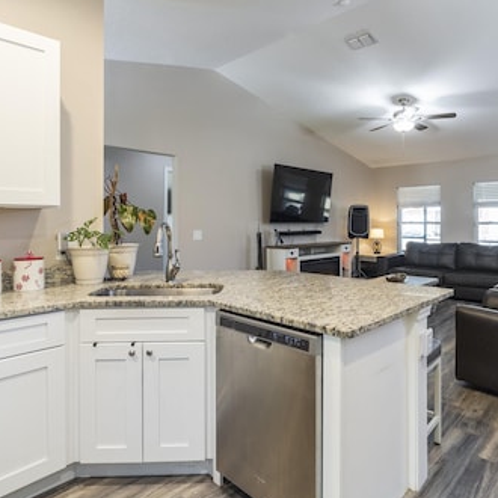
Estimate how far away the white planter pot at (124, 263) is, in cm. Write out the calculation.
Edges: (123, 242), (123, 280)
True size ≈ 23.2 cm
Size in the image = 280 - 242 = 38 px
Focal length ≈ 410 px
Distance = focal length * true size / size in the image = 410 * 23.2 / 38 = 250.3 cm
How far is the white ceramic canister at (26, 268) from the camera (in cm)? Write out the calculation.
Edges: (28, 250), (28, 291)
True size ≈ 21.8 cm
Size in the image = 291 - 250 = 41 px
Distance = focal length * true size / size in the image = 410 * 21.8 / 41 = 218.0 cm
